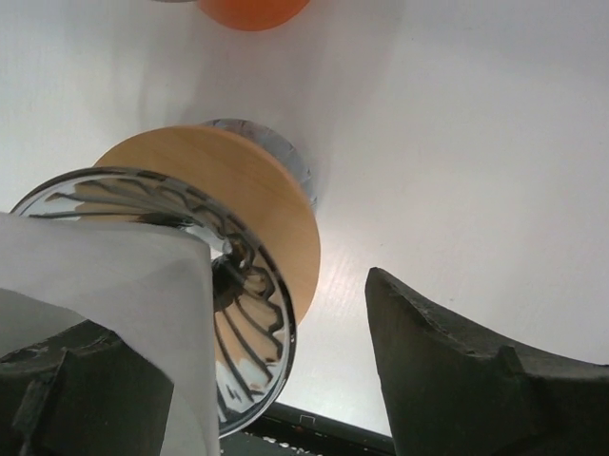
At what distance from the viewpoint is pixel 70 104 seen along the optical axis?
0.278m

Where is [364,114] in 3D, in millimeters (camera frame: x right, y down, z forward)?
(38, -73, 265)

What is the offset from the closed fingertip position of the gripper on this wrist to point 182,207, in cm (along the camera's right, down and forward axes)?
(-3.0, -2.4, -1.8)

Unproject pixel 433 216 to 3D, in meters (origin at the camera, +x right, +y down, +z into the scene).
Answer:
(0.087, -0.008, 0.283)

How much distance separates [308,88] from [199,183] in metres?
0.119

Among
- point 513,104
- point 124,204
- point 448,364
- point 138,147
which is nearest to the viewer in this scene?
point 448,364

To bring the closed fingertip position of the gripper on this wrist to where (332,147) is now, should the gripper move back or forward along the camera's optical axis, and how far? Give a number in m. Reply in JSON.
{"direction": "forward", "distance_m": 0.125}

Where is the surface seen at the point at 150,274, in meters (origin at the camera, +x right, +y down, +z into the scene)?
(-0.043, 0.013, 0.113)

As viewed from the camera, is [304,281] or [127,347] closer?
[127,347]

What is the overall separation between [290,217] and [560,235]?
202 mm

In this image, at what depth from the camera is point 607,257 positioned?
28.2 centimetres

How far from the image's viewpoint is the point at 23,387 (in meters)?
0.051

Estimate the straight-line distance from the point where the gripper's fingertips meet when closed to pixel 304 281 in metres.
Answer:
0.044

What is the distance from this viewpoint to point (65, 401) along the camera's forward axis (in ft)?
0.199

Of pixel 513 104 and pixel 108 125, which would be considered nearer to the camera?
pixel 513 104

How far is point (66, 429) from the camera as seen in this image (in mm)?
61

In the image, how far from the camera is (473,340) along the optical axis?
0.083 meters

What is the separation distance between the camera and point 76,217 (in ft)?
0.456

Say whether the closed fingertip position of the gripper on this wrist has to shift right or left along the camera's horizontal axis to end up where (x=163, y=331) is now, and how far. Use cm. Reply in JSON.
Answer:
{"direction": "left", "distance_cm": 2.8}

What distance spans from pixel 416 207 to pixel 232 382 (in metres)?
0.180

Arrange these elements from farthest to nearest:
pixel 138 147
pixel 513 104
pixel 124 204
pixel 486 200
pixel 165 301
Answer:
pixel 486 200
pixel 513 104
pixel 138 147
pixel 124 204
pixel 165 301

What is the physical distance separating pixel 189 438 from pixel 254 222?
9.0 centimetres

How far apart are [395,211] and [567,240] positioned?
11.5 cm

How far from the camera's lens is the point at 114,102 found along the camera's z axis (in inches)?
10.85

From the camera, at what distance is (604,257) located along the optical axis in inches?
11.10

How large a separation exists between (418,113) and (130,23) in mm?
193
